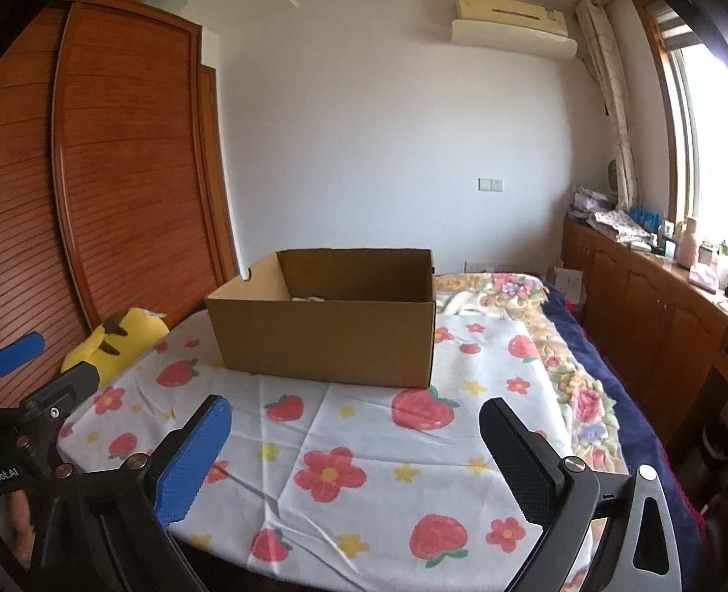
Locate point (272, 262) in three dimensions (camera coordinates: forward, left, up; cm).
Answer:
(55.7, 17.3, 6.6)

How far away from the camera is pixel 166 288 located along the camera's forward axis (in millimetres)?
939

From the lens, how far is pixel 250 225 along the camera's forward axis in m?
2.220

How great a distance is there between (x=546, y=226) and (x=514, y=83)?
3.396 feet

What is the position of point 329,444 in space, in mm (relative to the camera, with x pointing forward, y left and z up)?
(290, 36, -156)

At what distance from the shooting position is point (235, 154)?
1989 millimetres

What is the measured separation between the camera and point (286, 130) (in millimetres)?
1875

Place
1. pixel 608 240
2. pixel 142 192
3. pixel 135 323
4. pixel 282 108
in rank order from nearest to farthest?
1. pixel 135 323
2. pixel 142 192
3. pixel 608 240
4. pixel 282 108

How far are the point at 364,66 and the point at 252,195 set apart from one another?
1.266m

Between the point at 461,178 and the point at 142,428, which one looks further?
the point at 461,178

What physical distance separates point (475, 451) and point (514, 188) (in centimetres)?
198.5

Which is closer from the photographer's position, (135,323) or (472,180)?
(135,323)

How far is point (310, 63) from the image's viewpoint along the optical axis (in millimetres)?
1634

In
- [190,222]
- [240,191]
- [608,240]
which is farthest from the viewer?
[240,191]

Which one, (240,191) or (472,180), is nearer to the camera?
(472,180)

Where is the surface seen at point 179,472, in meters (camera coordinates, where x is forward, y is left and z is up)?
(0.062, 0.051, -0.048)

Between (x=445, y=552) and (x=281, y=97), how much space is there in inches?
93.48

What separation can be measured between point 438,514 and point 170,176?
1.246 metres

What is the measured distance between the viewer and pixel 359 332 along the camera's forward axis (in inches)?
13.56

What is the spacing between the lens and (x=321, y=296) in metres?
0.591

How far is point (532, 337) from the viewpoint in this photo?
89.2 cm

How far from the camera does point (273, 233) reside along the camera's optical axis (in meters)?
2.219

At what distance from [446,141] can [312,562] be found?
6.847 feet
